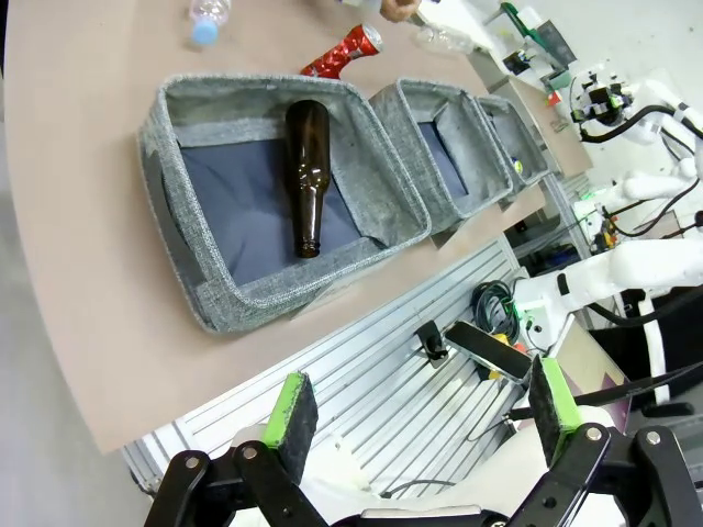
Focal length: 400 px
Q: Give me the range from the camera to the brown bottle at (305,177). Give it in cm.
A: Its depth is about 41 cm.
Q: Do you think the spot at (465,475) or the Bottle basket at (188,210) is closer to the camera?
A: That's the Bottle basket at (188,210).
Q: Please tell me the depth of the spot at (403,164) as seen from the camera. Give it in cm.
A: It's roughly 52 cm from the lens.
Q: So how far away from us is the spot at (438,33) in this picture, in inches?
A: 35 in from the camera.
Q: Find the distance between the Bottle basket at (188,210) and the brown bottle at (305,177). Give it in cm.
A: About 16 cm.
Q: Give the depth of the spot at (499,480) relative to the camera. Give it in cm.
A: 27 cm from the camera.
